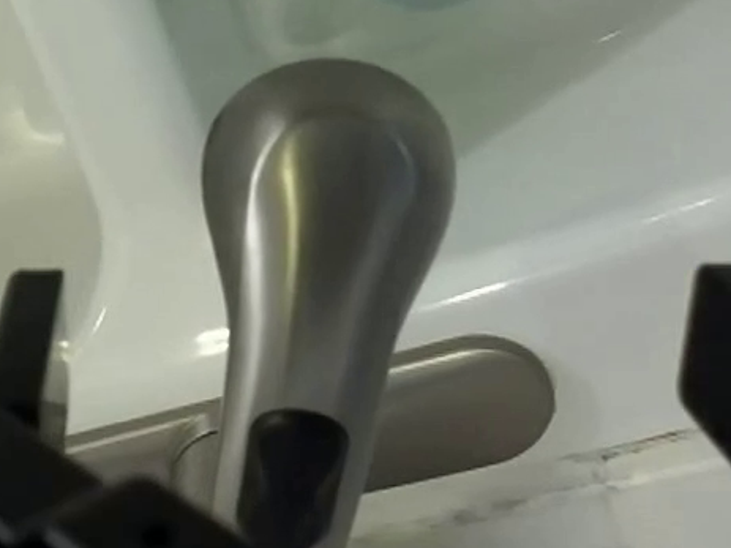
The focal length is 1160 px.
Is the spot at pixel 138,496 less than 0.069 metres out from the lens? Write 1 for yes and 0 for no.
0
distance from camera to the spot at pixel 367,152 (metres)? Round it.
It's about 0.23 metres away.
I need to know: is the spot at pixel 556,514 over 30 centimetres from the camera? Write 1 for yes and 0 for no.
1
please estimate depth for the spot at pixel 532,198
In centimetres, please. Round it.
49 centimetres.
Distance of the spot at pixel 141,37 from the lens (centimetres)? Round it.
43 centimetres or so.
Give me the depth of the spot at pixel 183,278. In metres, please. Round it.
About 0.48 metres.
